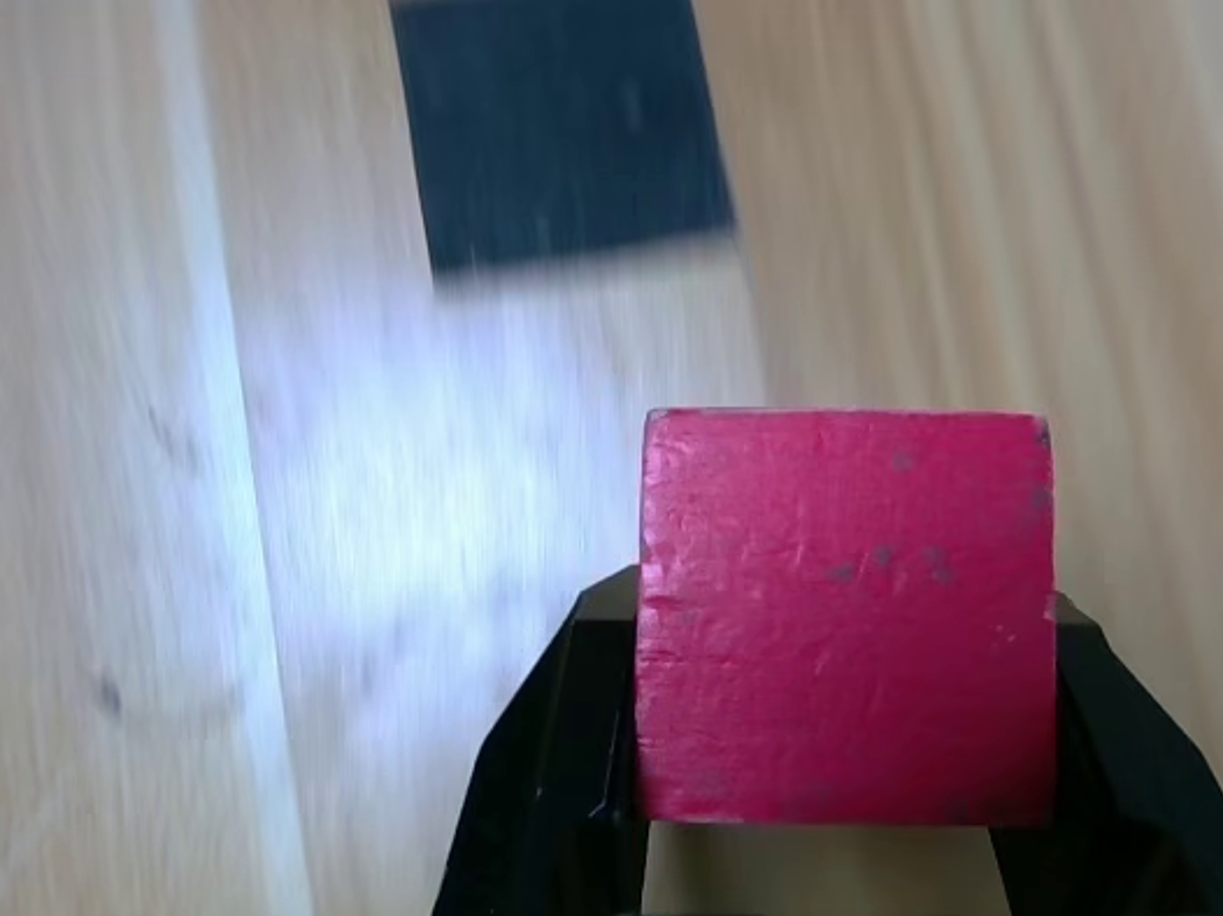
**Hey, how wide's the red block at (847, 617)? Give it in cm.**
4.0cm

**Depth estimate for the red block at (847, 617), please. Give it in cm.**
8.9cm

